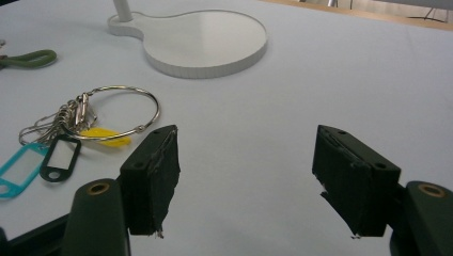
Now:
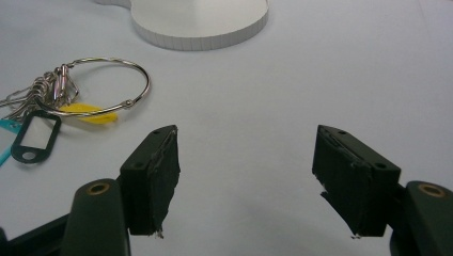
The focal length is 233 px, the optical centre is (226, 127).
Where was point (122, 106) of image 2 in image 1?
[135, 130]
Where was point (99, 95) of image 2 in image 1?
[115, 120]
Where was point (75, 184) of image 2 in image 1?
hidden
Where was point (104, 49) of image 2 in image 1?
[119, 78]
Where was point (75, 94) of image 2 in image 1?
[93, 119]
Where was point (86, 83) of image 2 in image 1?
[103, 109]
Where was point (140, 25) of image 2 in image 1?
[151, 56]
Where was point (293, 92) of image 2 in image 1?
[289, 117]
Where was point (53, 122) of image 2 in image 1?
[75, 144]
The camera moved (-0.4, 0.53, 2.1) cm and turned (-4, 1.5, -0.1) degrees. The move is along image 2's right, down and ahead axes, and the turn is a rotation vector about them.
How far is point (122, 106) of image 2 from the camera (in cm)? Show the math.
Same point in image 1: (135, 130)
Lens distortion: small
With the camera's turn undone = (135, 130) rotated by (4, -1.5, 0.1) degrees = (128, 113)
Disparity in y = 113 - 106 = 7 px, too small to triangulate
Depth by eye ≈ 18.0 cm
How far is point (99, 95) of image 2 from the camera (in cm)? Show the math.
Same point in image 1: (115, 120)
Lens distortion: small
With the camera's turn undone = (115, 120) rotated by (4, -1.5, 0.1) degrees = (107, 103)
Disparity in x = 107 - 99 = 8 px, too small to triangulate
Depth by eye ≈ 20.6 cm
